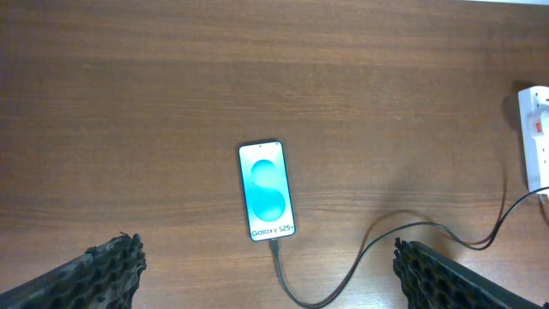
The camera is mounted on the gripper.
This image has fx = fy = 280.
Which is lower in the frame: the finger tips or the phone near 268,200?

the finger tips

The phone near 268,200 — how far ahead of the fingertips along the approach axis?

about 12.2 in

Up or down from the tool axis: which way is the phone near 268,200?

down

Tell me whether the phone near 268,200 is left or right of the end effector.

left

